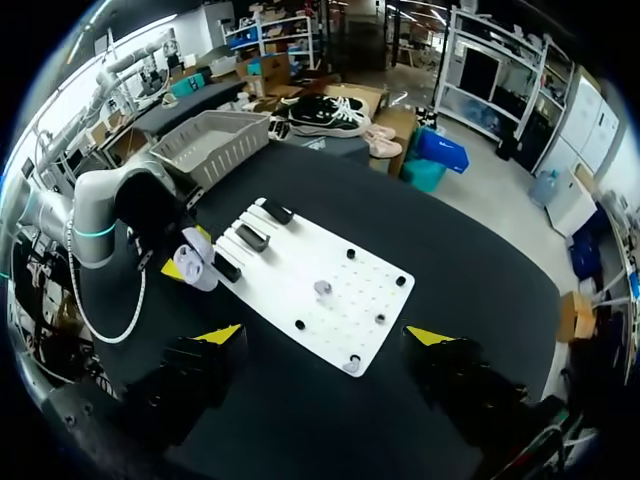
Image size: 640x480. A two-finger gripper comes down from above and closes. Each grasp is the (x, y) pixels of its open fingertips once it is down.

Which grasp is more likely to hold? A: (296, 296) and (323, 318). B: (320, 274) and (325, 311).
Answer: B

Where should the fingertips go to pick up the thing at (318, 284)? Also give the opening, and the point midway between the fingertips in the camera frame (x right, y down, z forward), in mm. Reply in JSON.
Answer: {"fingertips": [[312, 282], [334, 299]], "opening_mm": 37, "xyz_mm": [-2, 51, 268]}

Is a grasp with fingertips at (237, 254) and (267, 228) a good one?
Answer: Yes

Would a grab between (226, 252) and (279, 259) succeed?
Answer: No

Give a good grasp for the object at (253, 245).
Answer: [[246, 253], [264, 233]]

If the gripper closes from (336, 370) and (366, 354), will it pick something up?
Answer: Yes

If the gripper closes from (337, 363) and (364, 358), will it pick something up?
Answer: Yes

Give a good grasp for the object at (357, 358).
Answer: [[334, 356], [370, 366]]

